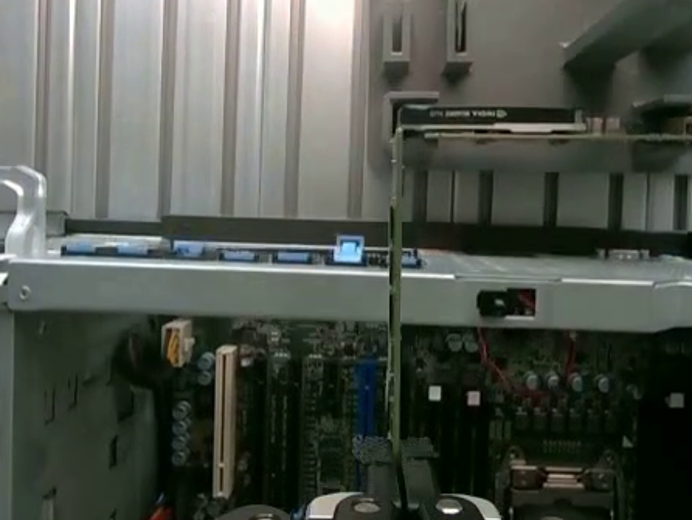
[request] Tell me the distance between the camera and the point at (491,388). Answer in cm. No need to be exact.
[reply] 36 cm
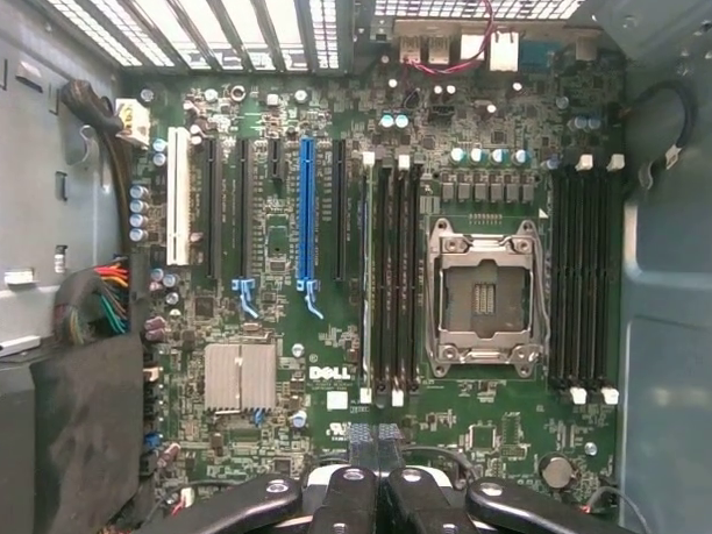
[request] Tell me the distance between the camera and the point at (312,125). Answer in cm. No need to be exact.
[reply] 30 cm
